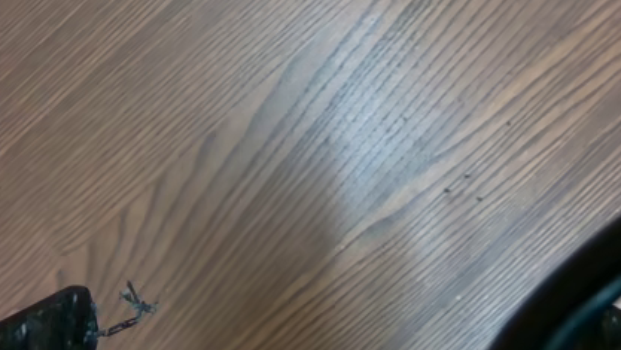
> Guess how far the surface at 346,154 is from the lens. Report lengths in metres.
About 0.343 m.
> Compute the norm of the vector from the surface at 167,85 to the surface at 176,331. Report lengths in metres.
Roughly 0.174 m.
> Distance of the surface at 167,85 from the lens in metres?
Approximately 0.351 m.
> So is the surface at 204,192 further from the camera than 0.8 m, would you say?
no
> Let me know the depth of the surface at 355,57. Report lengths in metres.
That's 0.343 m.
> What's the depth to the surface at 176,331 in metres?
Estimated at 0.350 m.
